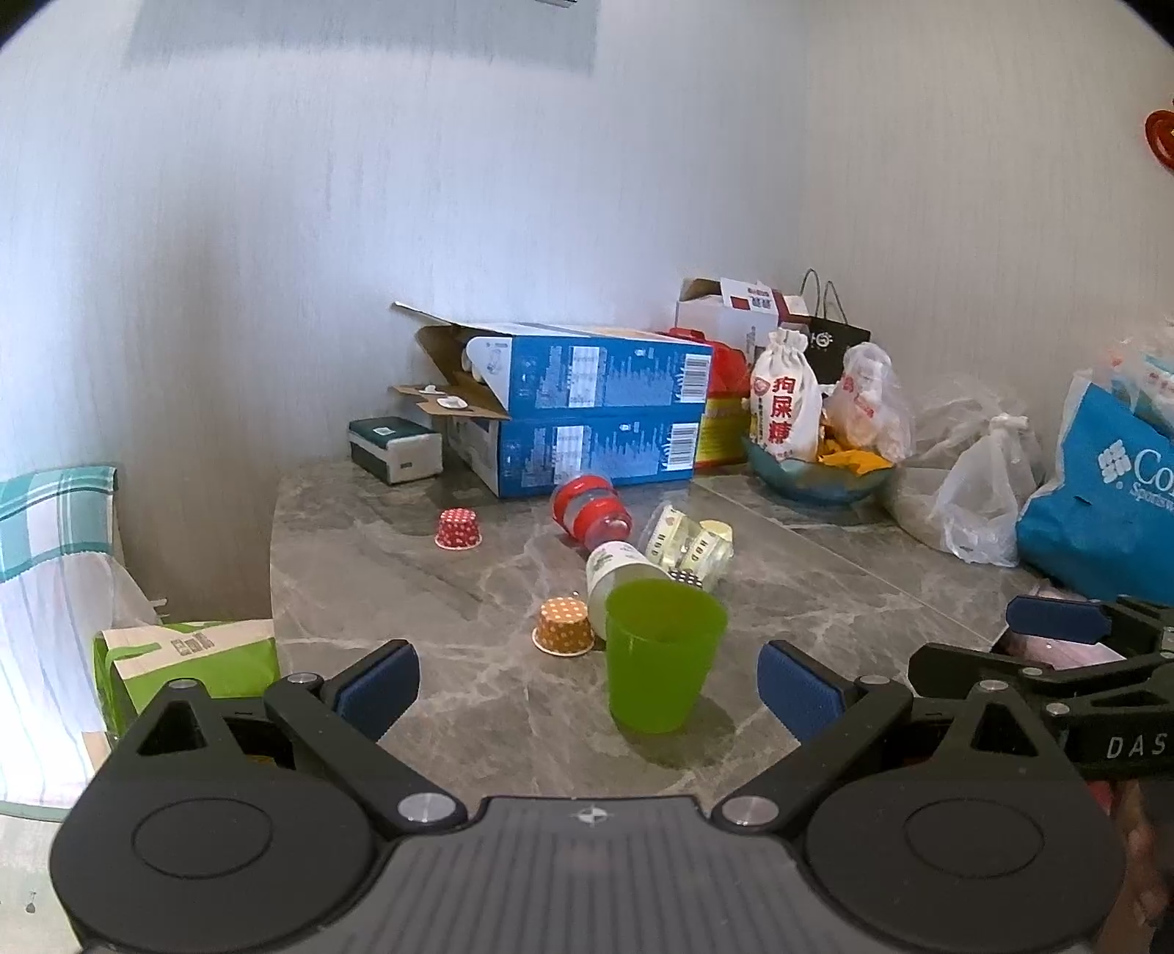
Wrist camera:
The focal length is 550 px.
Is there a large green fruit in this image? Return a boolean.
False
How wide does the green plastic cup measure (inches)? Tell me briefly. If it isn't there, say "missing".
Somewhere near 2.6 inches.
